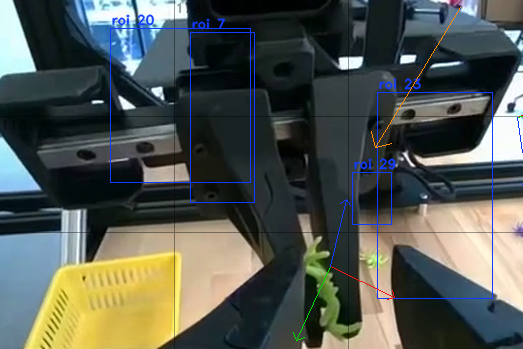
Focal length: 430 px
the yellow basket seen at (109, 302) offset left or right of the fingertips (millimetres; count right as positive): -214
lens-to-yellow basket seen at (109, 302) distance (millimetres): 425
